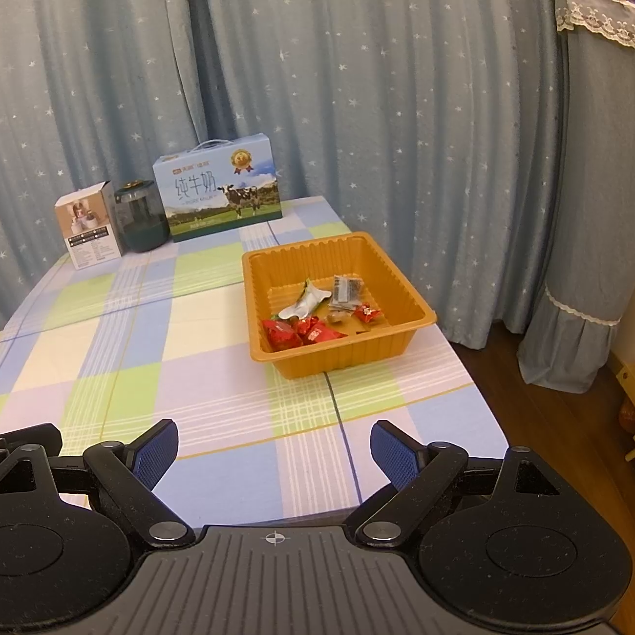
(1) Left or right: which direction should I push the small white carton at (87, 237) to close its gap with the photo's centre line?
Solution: right
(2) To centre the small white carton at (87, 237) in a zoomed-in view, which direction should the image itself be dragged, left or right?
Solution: right
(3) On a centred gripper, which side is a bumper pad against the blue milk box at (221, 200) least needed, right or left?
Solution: right
